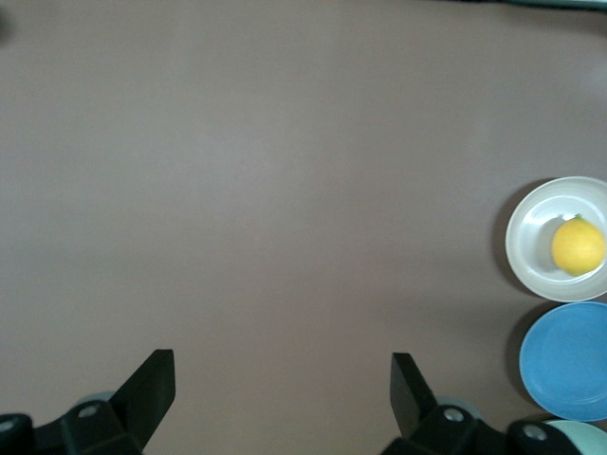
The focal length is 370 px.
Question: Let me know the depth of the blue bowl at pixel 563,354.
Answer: About 60.4 centimeters.

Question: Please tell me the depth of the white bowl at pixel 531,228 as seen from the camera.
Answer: Maybe 59.3 centimeters.

